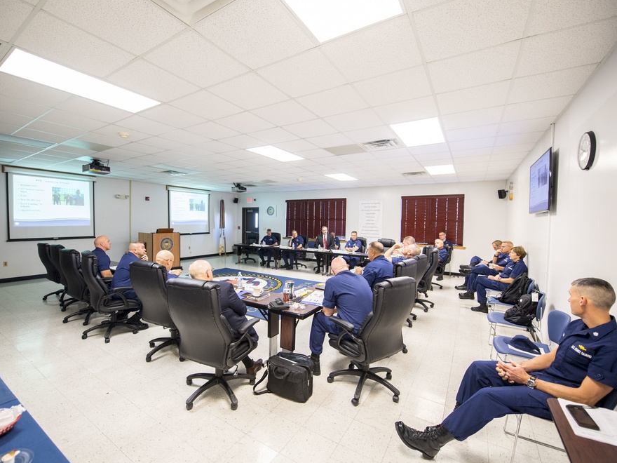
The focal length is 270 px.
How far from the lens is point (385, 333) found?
8.06 ft

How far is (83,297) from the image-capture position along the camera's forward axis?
12.3 feet

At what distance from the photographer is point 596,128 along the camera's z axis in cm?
219

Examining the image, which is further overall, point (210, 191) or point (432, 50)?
point (210, 191)

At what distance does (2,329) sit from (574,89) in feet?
23.3

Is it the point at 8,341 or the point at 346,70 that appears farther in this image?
the point at 8,341

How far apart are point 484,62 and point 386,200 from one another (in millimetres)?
7412

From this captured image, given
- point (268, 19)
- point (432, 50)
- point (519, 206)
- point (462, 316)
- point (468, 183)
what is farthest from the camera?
point (468, 183)

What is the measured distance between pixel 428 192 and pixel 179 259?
8549 mm

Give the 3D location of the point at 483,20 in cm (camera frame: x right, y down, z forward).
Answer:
(102, -124, 166)

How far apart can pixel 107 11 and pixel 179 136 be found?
8.11 ft

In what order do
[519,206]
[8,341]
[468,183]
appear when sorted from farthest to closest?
[468,183]
[519,206]
[8,341]

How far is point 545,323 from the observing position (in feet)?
11.4

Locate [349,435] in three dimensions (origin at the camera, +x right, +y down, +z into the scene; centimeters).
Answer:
(30, 152, 205)

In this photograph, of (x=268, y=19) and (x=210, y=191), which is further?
(x=210, y=191)

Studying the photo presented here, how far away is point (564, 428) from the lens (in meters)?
1.27

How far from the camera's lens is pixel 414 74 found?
7.41ft

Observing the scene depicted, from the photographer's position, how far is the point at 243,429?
206 cm

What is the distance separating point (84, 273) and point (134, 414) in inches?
83.6

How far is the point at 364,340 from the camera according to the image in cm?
238

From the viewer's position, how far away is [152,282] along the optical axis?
284 centimetres

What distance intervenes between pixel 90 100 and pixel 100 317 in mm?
3381

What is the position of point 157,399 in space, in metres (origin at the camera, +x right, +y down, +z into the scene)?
(-1.35, 1.49, 2.35)
